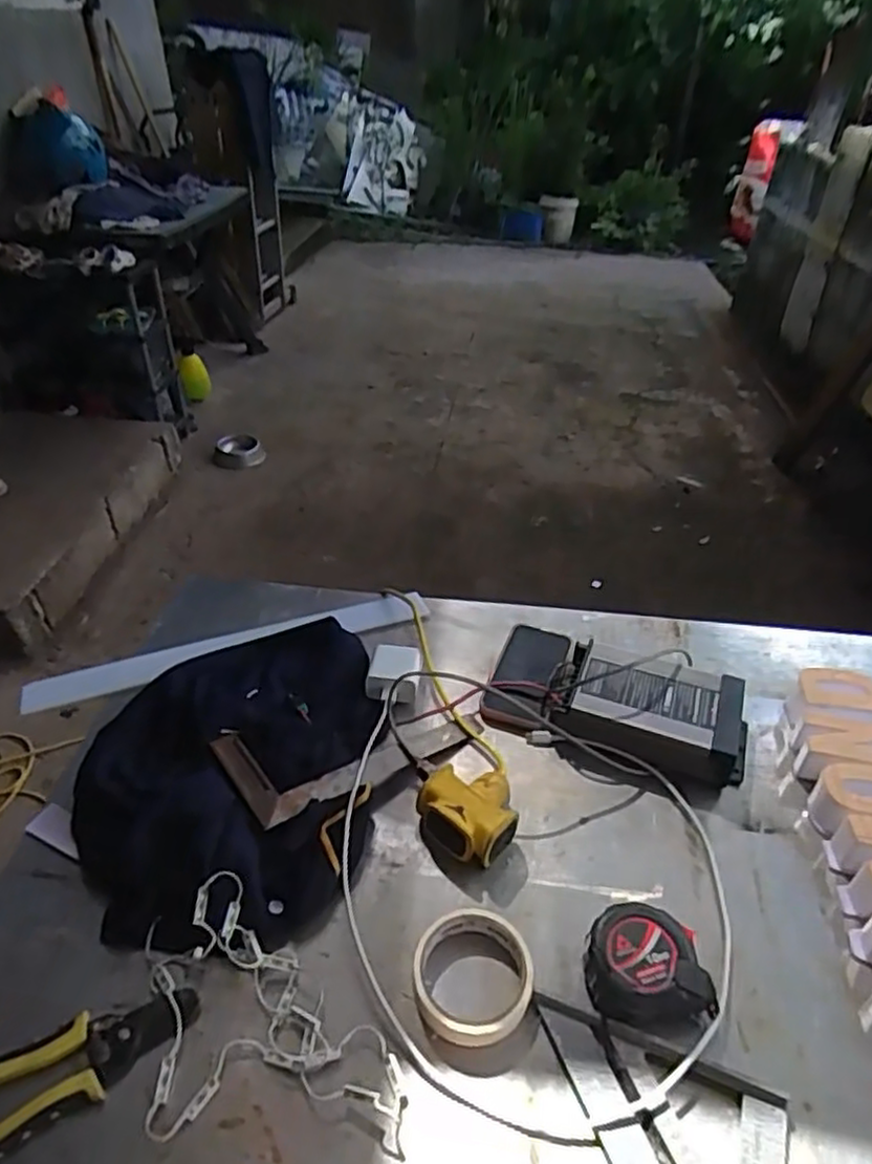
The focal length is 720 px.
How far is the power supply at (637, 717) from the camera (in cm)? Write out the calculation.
Edge pixels: (556, 703), (746, 746)
Actual span across the line of sight ≈ 20.0 cm
Span in pixels = sqrt((746 - 556)^2 + (746 - 703)^2) = 195 px
Distance from the camera = focal length * actual span / span in pixels = 720 * 20.0 / 195 = 73.8 cm
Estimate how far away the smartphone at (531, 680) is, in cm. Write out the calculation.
Edge pixels: (545, 630), (502, 729)
Actual span across the line of sight ≈ 11.9 cm
Span in pixels = sqrt((545 - 502)^2 + (729 - 630)^2) = 108 px
Distance from the camera = focal length * actual span / span in pixels = 720 * 11.9 / 108 = 79.3 cm
